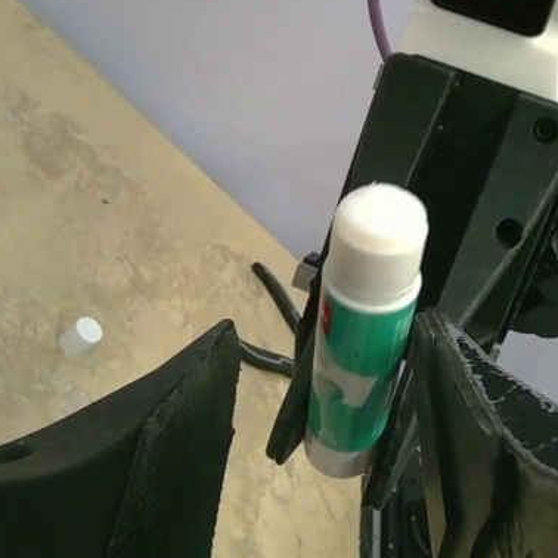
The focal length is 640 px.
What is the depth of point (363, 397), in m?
0.132
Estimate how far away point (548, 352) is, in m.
0.881
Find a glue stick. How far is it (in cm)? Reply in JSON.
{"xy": [371, 273], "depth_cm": 10.9}
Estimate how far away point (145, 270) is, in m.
0.539
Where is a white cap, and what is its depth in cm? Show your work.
Location: (380, 231)
Endpoints: (366, 303), (388, 185)
Size in the image = √((388 − 366)² + (303 − 185)²) = 120 px
Physical size ≈ 2.1 cm
Depth = focal length × physical size / size in the image = 640 × 2.1 / 120 = 11.2 cm
